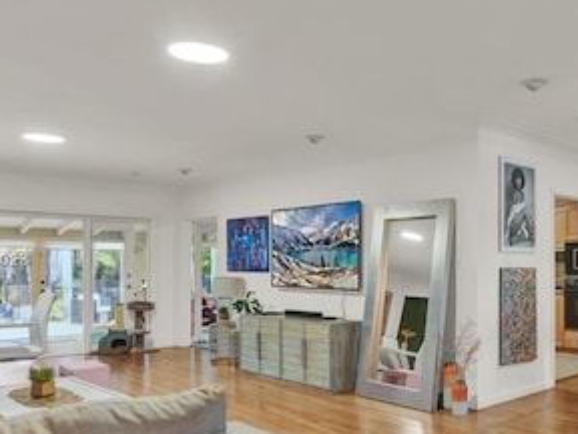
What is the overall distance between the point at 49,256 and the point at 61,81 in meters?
5.23

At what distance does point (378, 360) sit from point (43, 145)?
3.89 m

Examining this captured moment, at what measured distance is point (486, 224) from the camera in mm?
4971

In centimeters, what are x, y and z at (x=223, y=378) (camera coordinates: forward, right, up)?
(672, -68, -182)

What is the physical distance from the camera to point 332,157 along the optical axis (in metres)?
6.46

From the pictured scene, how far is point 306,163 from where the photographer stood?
697cm

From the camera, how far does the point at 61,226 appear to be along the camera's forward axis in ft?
29.2

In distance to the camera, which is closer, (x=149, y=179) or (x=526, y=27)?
(x=526, y=27)

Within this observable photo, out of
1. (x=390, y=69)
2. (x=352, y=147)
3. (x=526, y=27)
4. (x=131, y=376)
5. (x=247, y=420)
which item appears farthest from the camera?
(x=131, y=376)

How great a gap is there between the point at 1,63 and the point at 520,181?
401 cm

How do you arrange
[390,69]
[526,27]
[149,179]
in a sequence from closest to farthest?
1. [526,27]
2. [390,69]
3. [149,179]

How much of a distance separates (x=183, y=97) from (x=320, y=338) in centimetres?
282

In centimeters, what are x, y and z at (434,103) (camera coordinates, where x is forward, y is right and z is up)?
(415, 106, 82)

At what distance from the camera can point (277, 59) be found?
3460 millimetres

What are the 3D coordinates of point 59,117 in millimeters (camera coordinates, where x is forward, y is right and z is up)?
(5160, -1729, 757)

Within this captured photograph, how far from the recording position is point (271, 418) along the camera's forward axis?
485 cm

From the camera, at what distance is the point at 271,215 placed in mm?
7713

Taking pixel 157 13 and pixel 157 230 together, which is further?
pixel 157 230

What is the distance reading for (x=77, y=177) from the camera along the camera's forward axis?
8.72 meters

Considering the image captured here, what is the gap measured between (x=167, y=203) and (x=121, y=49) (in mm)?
6214

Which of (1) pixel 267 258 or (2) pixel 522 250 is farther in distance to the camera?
(1) pixel 267 258

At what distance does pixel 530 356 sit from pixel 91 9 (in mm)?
4531

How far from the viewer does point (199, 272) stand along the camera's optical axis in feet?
31.4
